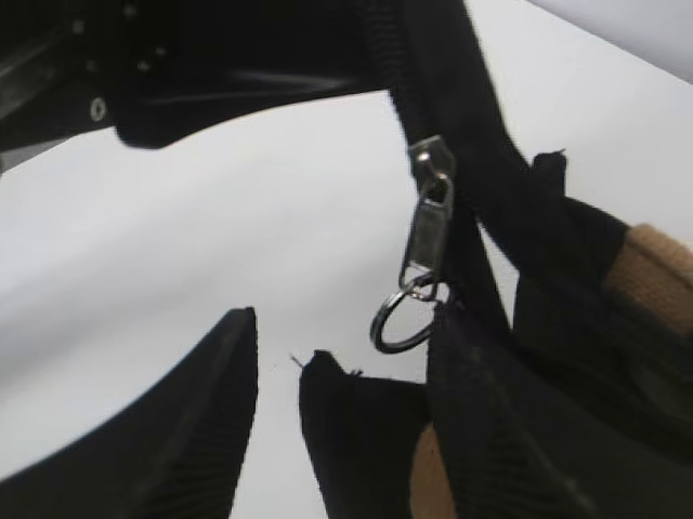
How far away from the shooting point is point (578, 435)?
7.2cm

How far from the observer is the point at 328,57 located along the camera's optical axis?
117 millimetres

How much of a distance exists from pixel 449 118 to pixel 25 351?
16.97 inches

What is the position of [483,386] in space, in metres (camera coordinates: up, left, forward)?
(-0.023, -0.021, 0.085)

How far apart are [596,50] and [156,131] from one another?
0.425m

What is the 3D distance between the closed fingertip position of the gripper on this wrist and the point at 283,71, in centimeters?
6.5

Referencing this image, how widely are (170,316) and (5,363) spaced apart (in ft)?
0.464

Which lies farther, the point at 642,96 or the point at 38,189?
the point at 38,189

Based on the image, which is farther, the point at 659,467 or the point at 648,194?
the point at 648,194

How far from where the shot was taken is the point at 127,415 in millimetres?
77

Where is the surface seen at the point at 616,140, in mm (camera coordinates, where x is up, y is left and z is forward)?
(72, -192, 383)

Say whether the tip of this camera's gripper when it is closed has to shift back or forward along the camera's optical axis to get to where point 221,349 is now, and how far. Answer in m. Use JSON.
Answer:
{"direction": "back", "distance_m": 0.025}

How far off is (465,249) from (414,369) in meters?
0.215

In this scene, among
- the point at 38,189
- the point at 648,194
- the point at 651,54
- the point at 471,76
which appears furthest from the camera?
the point at 38,189

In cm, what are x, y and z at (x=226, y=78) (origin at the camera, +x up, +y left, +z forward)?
(3.7, 2.8, 12.3)

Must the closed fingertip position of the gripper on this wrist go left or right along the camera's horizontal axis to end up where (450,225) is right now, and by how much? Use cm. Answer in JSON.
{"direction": "right", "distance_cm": 2.5}

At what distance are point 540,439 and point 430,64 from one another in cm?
7.2

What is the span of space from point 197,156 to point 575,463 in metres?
0.490

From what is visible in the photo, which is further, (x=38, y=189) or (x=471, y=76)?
(x=38, y=189)

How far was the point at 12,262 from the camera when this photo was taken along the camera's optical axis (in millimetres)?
492

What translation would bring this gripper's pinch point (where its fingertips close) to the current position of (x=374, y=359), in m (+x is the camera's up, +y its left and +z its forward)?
(-0.050, -0.017, 0.215)

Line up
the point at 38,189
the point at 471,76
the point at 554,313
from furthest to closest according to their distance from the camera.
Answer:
the point at 38,189 > the point at 554,313 > the point at 471,76

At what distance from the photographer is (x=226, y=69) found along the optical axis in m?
0.122

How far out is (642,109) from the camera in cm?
39.4

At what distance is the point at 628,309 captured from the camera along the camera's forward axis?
0.414ft

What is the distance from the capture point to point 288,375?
1.133ft

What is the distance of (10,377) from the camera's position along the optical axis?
41.1cm
